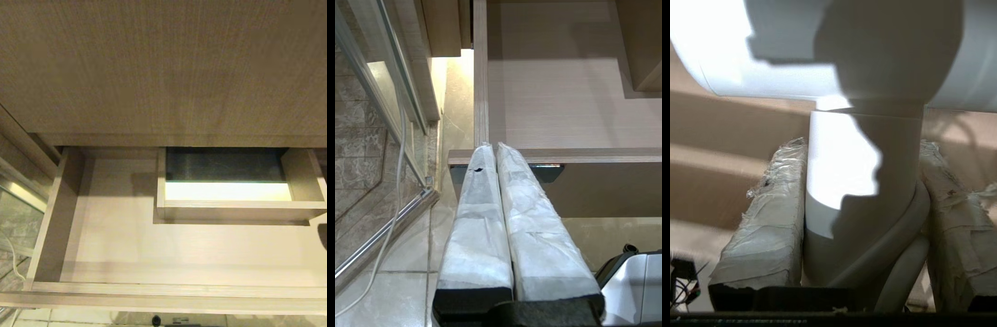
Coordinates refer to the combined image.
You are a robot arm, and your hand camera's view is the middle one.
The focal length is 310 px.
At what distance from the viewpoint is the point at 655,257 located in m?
0.45

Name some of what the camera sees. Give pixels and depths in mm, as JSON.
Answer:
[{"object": "drawer", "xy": [590, 112], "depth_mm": 497}]

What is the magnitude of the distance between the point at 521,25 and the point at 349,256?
53.5 cm

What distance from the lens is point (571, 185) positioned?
31.9cm

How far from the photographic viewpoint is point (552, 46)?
0.54 meters

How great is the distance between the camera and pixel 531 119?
0.48 metres

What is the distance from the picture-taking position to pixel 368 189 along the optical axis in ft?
2.12

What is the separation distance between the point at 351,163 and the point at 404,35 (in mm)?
339

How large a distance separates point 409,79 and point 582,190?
0.35m

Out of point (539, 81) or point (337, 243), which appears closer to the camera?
point (539, 81)

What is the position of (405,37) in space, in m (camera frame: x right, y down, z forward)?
(-0.144, -0.193, 0.468)

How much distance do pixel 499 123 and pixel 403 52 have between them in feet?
0.61

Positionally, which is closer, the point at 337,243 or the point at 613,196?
the point at 613,196

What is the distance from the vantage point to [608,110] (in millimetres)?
503

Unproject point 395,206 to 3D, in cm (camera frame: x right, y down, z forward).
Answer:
(-21.7, 9.1, 62.9)

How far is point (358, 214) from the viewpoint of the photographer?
0.62 m

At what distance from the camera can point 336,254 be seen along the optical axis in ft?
1.89

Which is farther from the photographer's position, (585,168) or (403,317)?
(403,317)
